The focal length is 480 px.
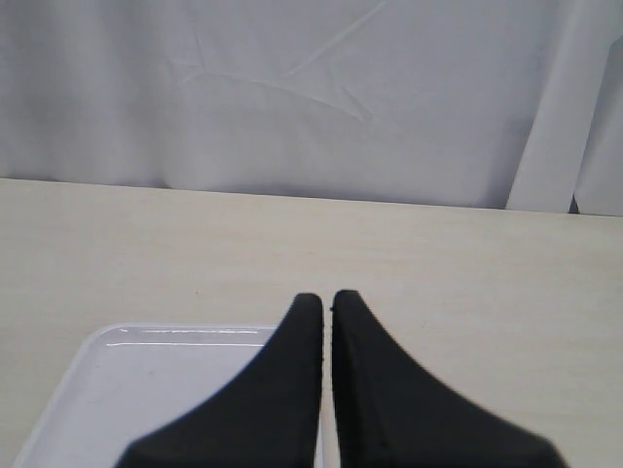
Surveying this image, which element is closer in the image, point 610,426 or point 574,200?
point 610,426

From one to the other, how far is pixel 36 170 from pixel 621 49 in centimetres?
79.1

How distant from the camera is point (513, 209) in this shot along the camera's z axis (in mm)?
686

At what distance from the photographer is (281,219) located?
638 mm

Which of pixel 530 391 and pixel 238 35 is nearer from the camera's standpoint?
pixel 530 391

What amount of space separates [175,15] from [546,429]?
56.9 cm

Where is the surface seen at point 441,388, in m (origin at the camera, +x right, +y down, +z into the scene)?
(0.020, 0.027, 0.073)

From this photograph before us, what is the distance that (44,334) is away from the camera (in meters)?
0.431

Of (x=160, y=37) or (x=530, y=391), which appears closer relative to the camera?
(x=530, y=391)

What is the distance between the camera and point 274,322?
0.455 m

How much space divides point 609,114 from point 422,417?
0.677 meters

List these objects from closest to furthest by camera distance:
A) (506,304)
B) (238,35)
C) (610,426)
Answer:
(610,426)
(506,304)
(238,35)

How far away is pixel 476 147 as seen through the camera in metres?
0.651

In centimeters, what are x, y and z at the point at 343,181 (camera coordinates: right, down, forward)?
(4.7, -4.3, 68.9)

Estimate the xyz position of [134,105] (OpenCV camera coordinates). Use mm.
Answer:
(-235, -141, 646)

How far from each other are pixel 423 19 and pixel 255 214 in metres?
0.320

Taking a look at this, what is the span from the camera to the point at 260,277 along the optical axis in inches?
20.44

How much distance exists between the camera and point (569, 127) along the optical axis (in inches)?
24.27

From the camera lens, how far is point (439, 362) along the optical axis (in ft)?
1.366

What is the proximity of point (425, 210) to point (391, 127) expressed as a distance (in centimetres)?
13.0

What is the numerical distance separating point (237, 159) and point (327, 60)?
0.186 metres

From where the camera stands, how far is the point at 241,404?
2.65 inches

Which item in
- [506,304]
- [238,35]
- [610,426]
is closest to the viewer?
[610,426]
